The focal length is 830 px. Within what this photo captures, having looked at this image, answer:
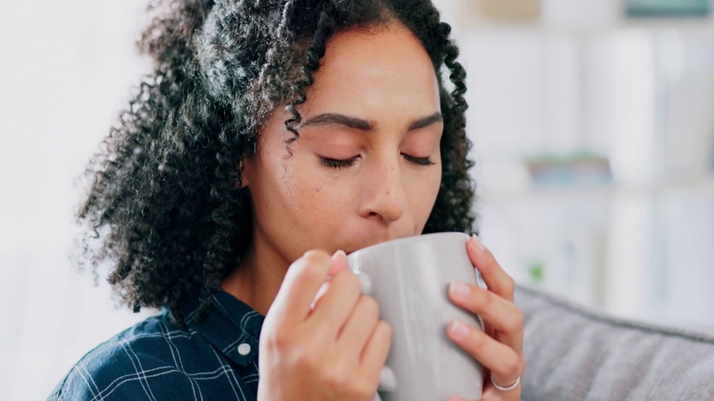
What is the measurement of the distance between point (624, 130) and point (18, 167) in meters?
2.00

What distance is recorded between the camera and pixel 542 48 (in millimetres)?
2937

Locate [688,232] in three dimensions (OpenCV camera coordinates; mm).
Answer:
(1173, 113, 2980)

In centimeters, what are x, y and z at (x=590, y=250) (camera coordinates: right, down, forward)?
(78, 17, 280)

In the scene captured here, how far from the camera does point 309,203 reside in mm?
882

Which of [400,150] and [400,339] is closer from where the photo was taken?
[400,339]

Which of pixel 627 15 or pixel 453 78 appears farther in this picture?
pixel 627 15

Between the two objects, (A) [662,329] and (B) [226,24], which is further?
(A) [662,329]

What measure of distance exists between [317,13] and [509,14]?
1806 millimetres

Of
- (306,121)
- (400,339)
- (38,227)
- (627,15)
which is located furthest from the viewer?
(627,15)

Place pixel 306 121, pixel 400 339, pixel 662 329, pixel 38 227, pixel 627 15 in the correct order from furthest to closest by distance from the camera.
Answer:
pixel 627 15, pixel 38 227, pixel 662 329, pixel 306 121, pixel 400 339

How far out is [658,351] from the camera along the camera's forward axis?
3.63 feet

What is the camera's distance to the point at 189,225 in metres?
1.02

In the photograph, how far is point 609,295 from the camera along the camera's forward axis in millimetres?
2863

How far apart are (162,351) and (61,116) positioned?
1528 mm

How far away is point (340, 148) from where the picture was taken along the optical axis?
87cm

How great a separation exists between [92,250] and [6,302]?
137 cm

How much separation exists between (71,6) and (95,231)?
142 centimetres

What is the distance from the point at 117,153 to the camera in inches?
42.0

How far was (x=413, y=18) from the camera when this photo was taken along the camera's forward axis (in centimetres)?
96

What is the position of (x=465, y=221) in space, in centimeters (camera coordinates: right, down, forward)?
(16, 3, 125)

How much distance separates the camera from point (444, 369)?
722 mm

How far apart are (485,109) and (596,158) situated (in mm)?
430
